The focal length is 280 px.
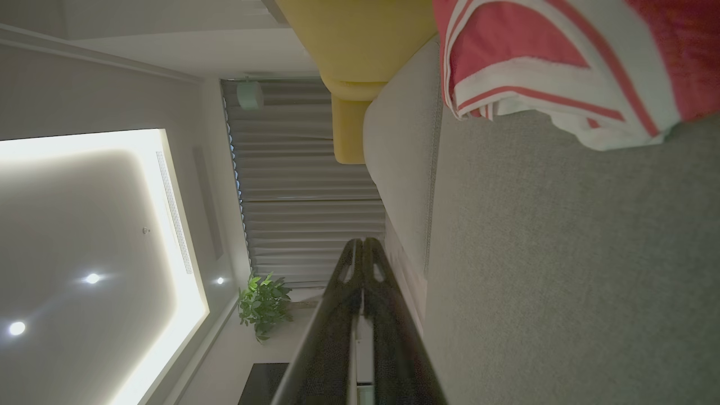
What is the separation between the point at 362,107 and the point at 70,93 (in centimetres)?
214.5

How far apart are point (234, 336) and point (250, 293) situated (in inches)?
21.64

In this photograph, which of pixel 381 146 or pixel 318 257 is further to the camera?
pixel 318 257

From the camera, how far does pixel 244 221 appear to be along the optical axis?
388.4 cm

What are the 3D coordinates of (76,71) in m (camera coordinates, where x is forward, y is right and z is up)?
(1.792, -1.946, 1.053)

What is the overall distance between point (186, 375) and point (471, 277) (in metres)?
3.57

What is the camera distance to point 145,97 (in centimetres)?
247.3

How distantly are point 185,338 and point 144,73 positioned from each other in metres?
2.70

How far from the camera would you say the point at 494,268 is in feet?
0.74

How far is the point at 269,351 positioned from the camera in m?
3.17

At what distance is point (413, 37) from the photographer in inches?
25.22

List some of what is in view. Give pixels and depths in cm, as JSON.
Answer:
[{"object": "garment", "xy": [562, 50], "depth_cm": 11.3}]

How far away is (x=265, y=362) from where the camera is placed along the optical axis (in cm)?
303.0

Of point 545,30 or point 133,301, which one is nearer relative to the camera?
point 545,30

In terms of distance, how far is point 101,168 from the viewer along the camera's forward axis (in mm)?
2091

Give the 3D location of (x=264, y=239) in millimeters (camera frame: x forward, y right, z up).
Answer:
(3984, -1381, -210)

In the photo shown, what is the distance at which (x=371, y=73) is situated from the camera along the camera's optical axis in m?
1.16
